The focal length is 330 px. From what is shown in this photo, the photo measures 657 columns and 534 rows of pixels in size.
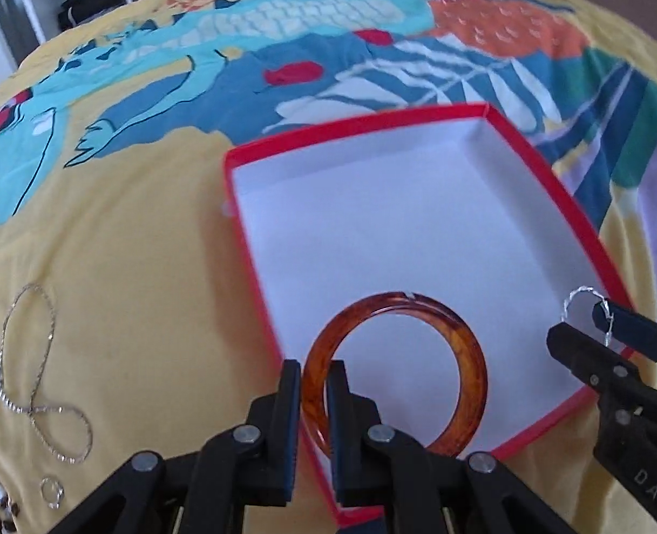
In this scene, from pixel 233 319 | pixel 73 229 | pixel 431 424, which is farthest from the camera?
pixel 73 229

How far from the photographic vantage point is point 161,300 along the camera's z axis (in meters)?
0.176

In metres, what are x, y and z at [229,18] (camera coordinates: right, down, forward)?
(-0.153, -0.404, 0.407)

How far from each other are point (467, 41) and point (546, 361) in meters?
0.406

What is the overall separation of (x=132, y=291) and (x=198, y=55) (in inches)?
12.67

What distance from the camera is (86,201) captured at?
214 mm

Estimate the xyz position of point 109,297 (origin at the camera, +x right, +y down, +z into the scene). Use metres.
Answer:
(-0.138, 0.018, 0.176)

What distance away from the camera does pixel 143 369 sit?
156mm

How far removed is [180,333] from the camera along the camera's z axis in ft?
0.548

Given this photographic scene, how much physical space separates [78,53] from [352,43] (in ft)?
1.769

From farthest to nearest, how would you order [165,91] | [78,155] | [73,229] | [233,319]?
[165,91], [78,155], [73,229], [233,319]

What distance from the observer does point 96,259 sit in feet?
0.621

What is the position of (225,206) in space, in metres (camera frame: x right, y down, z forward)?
(-0.066, -0.039, 0.205)

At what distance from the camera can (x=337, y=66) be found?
0.996 feet

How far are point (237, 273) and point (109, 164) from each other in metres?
0.175

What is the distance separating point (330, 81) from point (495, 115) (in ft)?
0.523

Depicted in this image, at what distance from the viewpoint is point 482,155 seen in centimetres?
22.6

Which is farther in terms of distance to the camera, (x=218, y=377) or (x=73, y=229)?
(x=73, y=229)

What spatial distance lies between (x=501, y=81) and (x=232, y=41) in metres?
0.333

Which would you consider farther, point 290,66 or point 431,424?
point 290,66

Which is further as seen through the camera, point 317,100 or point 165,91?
point 165,91

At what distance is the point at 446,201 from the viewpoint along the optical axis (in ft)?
0.701

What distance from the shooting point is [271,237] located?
0.645 feet
